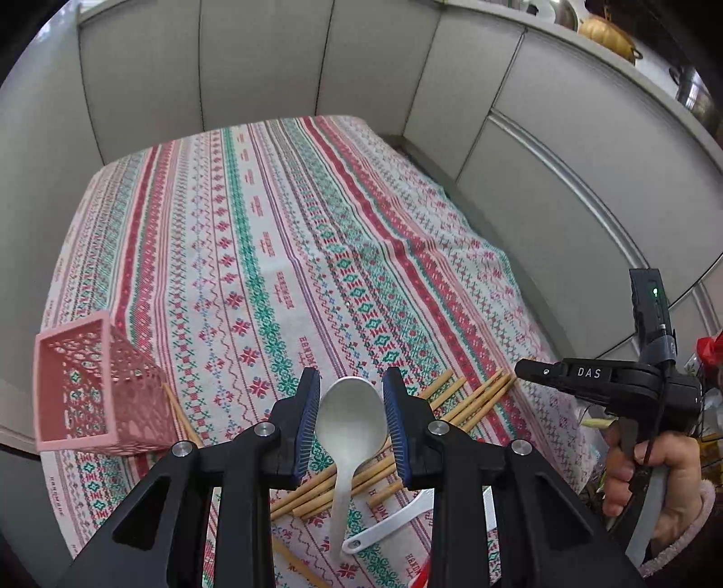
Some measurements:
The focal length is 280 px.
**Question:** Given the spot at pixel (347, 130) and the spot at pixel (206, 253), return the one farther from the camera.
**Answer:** the spot at pixel (347, 130)

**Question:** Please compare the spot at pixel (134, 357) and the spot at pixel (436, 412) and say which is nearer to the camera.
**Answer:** the spot at pixel (134, 357)

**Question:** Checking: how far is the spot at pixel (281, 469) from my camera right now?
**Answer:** 6.7 cm

